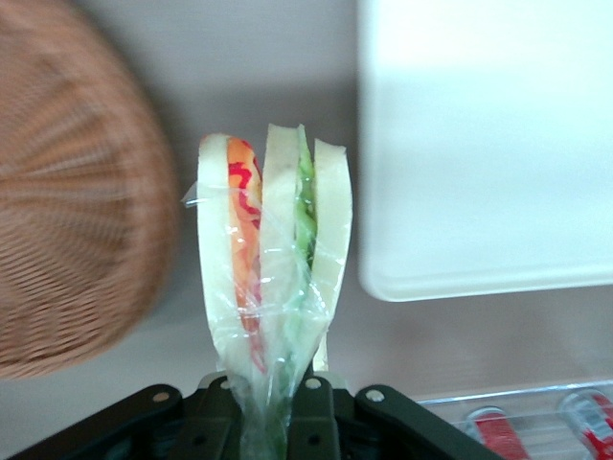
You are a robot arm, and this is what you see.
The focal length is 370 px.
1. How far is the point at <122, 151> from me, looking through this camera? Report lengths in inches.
9.4
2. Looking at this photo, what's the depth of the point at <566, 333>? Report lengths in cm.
37.4
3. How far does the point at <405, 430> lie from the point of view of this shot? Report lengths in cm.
9.4
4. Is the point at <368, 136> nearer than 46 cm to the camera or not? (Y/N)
Y
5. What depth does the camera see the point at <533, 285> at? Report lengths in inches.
13.4
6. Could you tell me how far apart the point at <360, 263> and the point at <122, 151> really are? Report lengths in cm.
19.9
